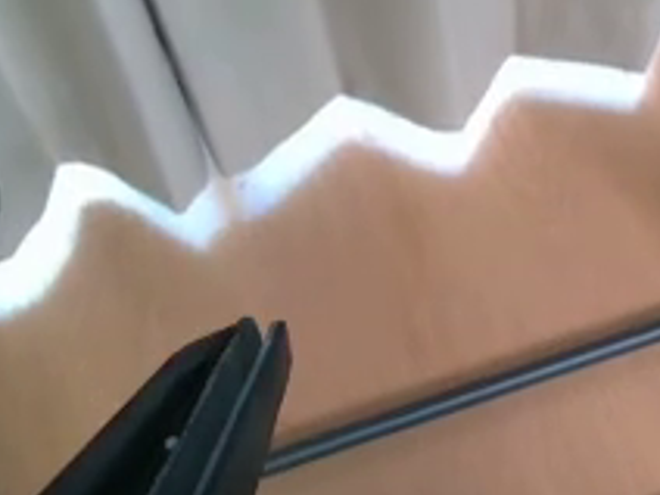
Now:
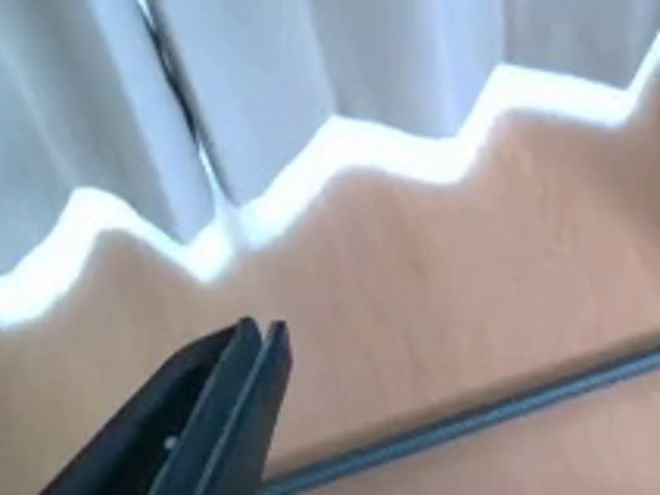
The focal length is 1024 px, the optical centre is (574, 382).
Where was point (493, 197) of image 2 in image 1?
[493, 168]
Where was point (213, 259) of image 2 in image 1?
[203, 228]
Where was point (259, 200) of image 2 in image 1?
[253, 172]
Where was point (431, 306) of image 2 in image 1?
[429, 279]
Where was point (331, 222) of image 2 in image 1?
[326, 193]
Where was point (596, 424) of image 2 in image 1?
[599, 400]
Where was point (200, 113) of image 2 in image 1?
[190, 76]
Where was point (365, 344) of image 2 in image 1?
[361, 317]
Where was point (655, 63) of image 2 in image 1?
out of view
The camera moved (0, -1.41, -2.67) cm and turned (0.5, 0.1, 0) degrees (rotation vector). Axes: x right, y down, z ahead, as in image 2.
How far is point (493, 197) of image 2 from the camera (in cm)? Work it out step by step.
Match in image 1: (493, 168)
Lens distortion: small
Corrected for the turn = (493, 168) rotated by (-0.5, -0.1, 0) degrees = (491, 177)
Disparity in y = 177 - 197 = -20 px
Pixels from centre = 177 - 382 = -205 px
Depth = (focal length × move down - pixels from centre × move ahead) / disparity = (1024 × (-1.41) - (-205) × (-2.67)) / (-20) = (-1443.84 - 547.35) / (-20) = -1991.19 / (-20) = 99.6 cm
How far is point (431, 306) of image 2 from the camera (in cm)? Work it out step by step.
Match in image 1: (429, 279)
Lens distortion: small
Corrected for the turn = (429, 279) rotated by (-0.5, -0.1, 0) degrees = (427, 288)
Disparity in y = 288 - 306 = -18 px
Pixels from centre = 288 - 382 = -94 px
Depth = (focal length × move down - pixels from centre × move ahead) / disparity = (1024 × (-1.41) - (-94) × (-2.67)) / (-18) = (-1443.84 - 250.98) / (-18) = -1694.82 / (-18) = 94.2 cm
